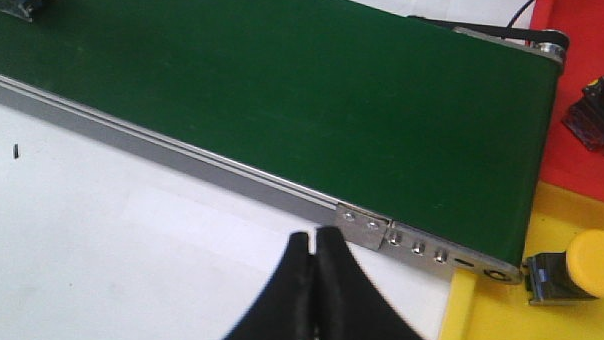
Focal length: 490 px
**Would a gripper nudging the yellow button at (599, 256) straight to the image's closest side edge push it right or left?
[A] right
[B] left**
[A] right

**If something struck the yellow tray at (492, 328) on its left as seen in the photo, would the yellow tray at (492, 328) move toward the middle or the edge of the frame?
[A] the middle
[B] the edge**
[B] the edge

